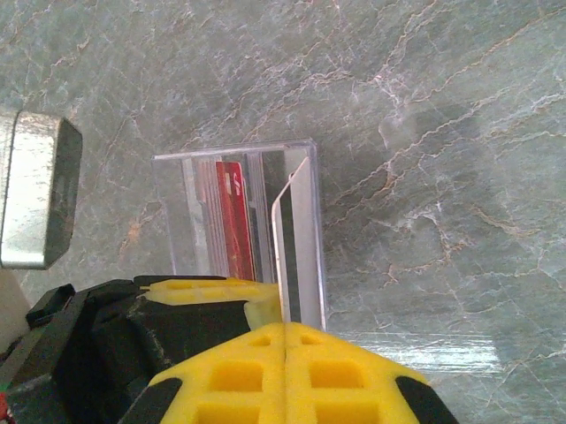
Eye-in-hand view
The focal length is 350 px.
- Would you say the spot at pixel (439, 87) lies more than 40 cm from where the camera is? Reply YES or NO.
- NO
